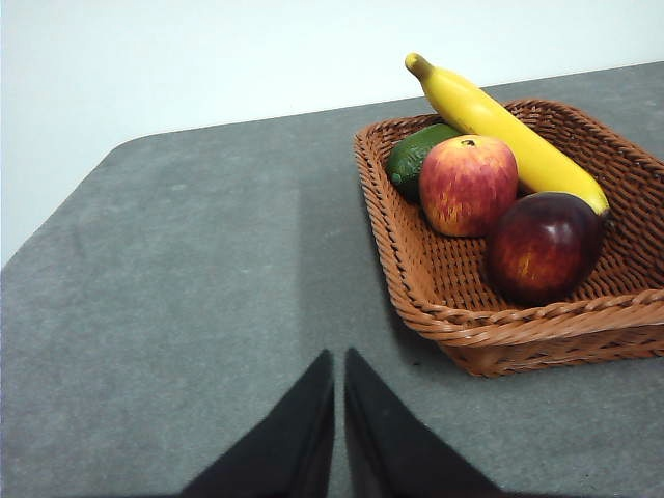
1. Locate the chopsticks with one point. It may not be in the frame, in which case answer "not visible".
not visible
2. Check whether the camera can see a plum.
Yep
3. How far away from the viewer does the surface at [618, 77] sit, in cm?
67.5 cm or so.
